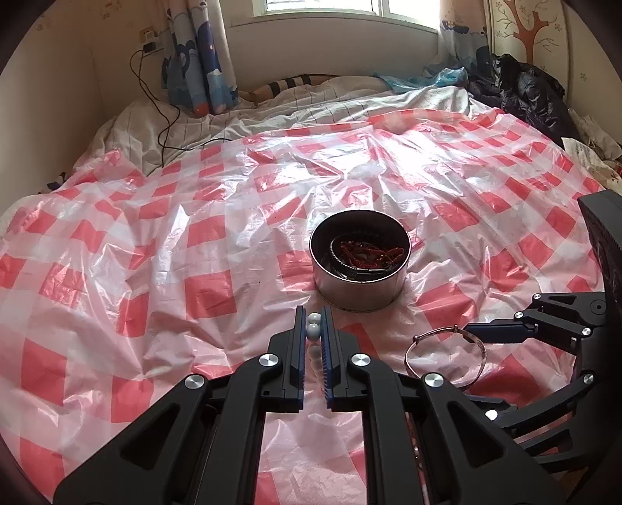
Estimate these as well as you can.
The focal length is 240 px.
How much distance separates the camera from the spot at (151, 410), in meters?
Approximately 0.050 m
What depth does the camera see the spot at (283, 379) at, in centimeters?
Approximately 7.4 cm
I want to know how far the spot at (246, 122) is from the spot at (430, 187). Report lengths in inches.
Approximately 23.7 in
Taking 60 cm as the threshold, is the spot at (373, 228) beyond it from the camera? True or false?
False
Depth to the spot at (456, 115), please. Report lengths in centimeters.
Approximately 58.0 cm
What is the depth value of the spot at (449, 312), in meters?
Approximately 0.197 m
